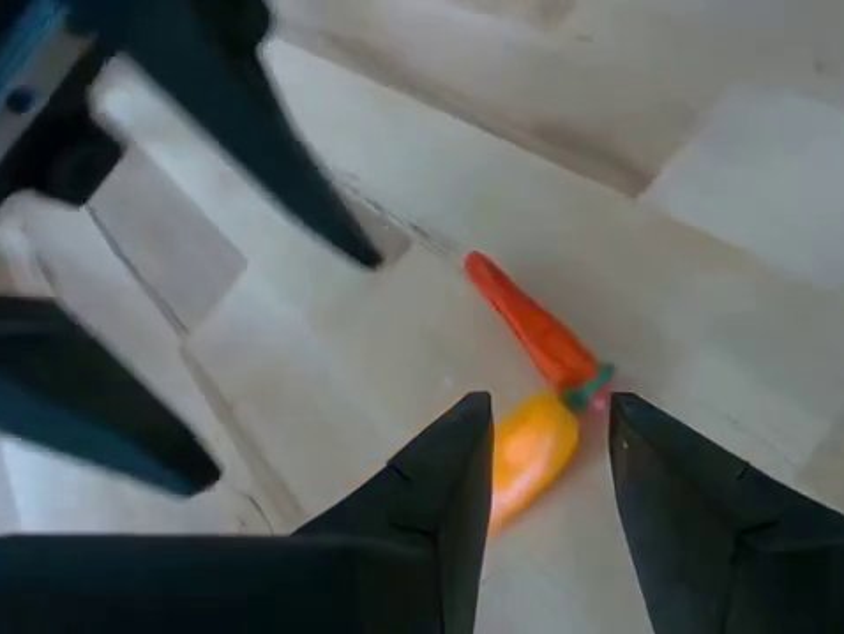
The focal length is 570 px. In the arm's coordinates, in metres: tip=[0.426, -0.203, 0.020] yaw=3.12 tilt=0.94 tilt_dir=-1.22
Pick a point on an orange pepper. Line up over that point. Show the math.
Orange pepper: pixel (565, 362)
Spot straight below the gripper: (584, 442)
Gap right in the image ≈ -0.003 m
Gap up in the image ≈ 0.019 m
Image right, in the arm's axes = (cos(yaw), sin(yaw)) = (cos(3.12), sin(3.12)) = (-1.000, 0.022)
Image up, in the arm's axes = (-sin(yaw), cos(yaw)) = (-0.022, -1.000)
Move = gap right × image right + gap up × image up = -0.003 × (-1.000, 0.022) + 0.019 × (-0.022, -1.000) = (0.003, -0.019) m
Goal = tip + move = (0.426, -0.203) + (0.003, -0.019) = (0.429, -0.222) m
Distance to move = √(0.003² + (-0.019)²) = 0.019 m
Lined up before the move (within 0.02 m)? 0.019 < 0.02, so yes
